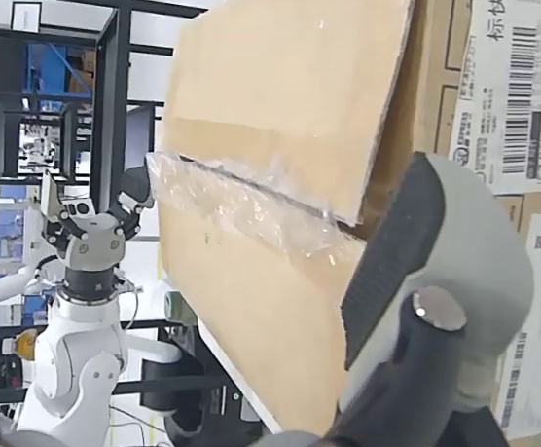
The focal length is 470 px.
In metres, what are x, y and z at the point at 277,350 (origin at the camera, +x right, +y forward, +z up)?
(0.003, 0.269, -0.068)

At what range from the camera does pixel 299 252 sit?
24.1 centimetres

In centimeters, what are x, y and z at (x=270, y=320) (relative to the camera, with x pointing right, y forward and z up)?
(0.0, 27.3, -5.4)

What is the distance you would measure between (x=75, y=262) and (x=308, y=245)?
1.146ft

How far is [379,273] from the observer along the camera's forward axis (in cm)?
9.1

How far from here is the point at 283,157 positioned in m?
0.242

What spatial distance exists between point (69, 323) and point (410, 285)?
515mm

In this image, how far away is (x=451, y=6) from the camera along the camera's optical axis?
167mm

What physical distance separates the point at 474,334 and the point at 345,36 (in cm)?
14.5

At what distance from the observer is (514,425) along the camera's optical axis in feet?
0.779

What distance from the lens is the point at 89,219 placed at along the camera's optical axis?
518 millimetres

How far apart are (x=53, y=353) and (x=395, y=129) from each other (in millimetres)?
485

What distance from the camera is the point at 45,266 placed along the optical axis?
515 millimetres

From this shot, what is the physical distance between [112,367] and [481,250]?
0.536 meters

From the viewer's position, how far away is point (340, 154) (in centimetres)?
20.0

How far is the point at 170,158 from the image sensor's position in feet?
1.383

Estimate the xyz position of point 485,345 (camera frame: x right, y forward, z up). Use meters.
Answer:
(0.034, 0.085, -0.019)
